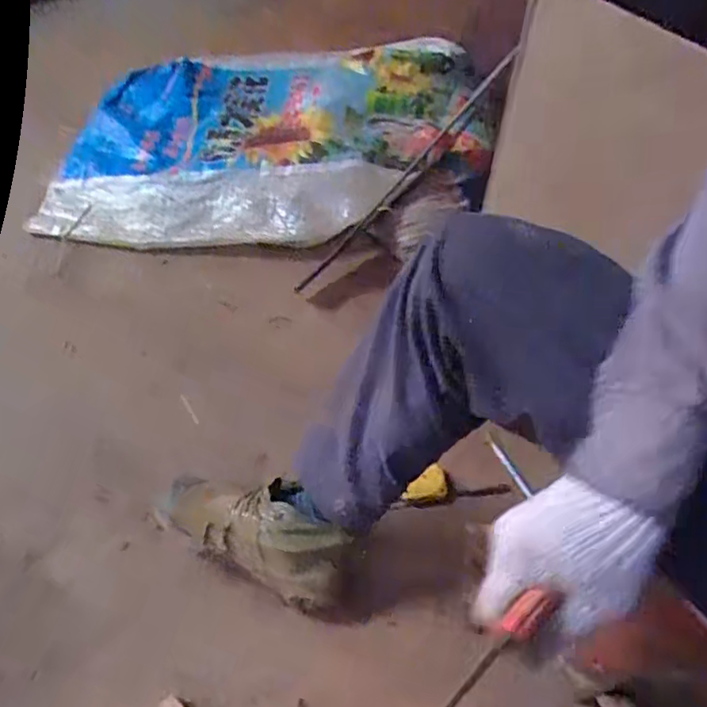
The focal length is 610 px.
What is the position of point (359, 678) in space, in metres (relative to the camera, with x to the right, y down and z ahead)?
(0.007, 0.375, 0.708)

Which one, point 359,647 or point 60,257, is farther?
point 60,257

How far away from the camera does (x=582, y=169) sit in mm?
834

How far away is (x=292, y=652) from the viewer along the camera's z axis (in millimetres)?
732

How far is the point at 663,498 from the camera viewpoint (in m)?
0.352

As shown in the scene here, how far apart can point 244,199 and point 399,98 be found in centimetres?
39.8

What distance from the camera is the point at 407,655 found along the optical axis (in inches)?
28.29

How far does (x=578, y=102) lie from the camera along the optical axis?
0.693 meters

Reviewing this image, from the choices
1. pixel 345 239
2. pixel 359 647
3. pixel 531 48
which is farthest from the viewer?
pixel 345 239

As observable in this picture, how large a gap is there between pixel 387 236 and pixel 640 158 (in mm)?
416

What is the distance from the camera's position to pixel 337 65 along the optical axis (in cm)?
134.7

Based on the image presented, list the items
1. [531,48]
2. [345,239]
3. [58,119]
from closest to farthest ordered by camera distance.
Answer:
[531,48] < [345,239] < [58,119]

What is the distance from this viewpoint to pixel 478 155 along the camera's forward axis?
1.184m

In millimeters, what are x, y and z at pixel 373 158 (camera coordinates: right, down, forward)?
(36, -344, 1087)

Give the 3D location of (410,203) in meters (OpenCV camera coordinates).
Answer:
(0.099, -0.259, 1.062)

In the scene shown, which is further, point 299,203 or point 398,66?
point 398,66

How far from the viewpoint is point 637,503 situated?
356 mm

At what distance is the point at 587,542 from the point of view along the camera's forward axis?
0.363 meters

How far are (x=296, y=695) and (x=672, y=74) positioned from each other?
2.565ft

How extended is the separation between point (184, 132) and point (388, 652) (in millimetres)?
1026

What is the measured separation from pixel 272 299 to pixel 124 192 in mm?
366

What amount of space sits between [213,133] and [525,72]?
29.75 inches

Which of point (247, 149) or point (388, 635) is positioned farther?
point (247, 149)
